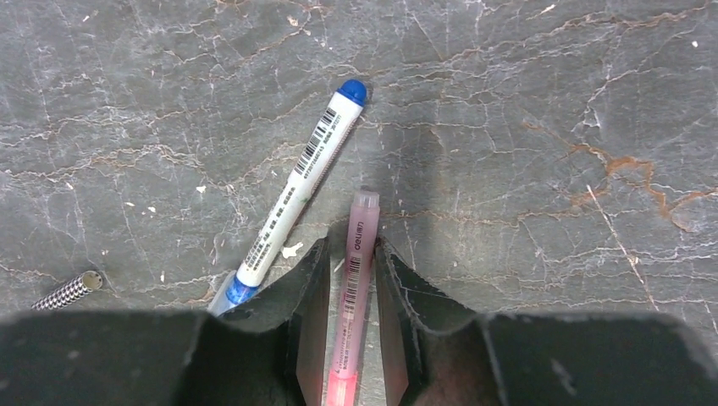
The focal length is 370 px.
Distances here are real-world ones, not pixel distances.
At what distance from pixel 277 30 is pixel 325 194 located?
0.066 m

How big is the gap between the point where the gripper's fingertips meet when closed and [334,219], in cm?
1.4

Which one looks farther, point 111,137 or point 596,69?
point 111,137

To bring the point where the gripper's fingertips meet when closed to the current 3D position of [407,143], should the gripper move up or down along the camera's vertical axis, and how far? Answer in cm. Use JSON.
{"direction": "up", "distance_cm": 4.1}

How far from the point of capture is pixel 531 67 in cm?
13.2

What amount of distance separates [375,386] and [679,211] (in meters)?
0.143

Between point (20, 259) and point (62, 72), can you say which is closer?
point (62, 72)

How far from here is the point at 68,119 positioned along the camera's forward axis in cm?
15.8

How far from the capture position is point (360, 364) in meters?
0.166

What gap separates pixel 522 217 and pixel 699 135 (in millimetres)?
66

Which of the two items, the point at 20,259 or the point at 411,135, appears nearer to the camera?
the point at 411,135

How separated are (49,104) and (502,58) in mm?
189

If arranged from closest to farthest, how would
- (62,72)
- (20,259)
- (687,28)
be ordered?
(687,28) < (62,72) < (20,259)

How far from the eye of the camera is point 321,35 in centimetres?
13.8

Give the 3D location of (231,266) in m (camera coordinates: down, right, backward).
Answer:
(0.028, -0.056, -0.164)

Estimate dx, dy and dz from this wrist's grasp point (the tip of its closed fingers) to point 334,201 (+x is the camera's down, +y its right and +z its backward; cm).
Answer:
(-1.8, -0.8, -0.2)

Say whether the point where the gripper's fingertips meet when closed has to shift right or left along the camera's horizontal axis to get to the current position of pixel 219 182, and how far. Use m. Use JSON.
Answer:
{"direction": "left", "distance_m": 0.057}

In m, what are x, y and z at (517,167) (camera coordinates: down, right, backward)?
(-0.014, 0.062, -0.140)

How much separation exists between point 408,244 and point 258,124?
0.079m

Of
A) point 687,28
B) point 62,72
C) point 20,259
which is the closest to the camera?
point 687,28

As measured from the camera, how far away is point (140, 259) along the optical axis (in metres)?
0.169

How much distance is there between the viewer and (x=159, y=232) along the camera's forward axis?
0.539 feet

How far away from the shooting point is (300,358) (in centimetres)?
6.5

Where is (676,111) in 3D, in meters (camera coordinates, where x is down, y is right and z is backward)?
(-0.033, 0.114, -0.130)

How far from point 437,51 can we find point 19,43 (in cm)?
17.3

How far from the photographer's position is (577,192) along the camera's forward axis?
139 millimetres

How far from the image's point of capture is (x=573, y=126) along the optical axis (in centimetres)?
13.5
